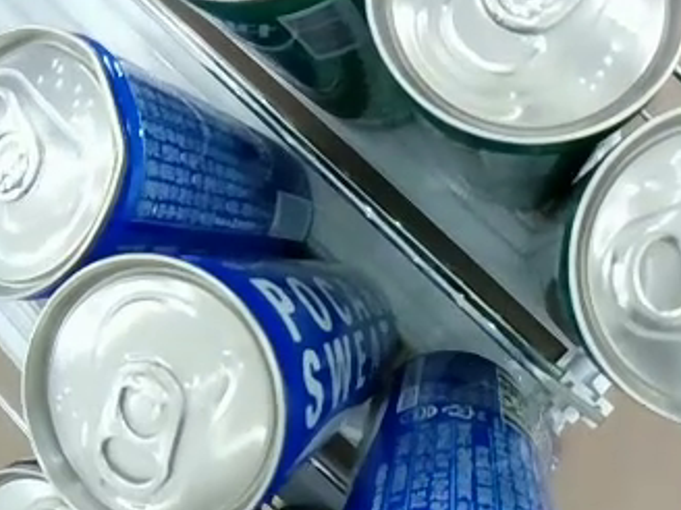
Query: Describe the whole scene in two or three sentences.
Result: Drink cans with shiny silver lids are seen close up from above, with blue ones on the left and dark green ones on the right. A long, narrow divider runs diagonally between the two groups. White lettering is visible on the side of one of the blue cans.
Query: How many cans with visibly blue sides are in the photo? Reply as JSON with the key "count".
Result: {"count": 3}
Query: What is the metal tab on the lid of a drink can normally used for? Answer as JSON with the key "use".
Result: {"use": "opening the can"}
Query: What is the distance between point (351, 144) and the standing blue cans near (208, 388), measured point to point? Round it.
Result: 15 centimeters
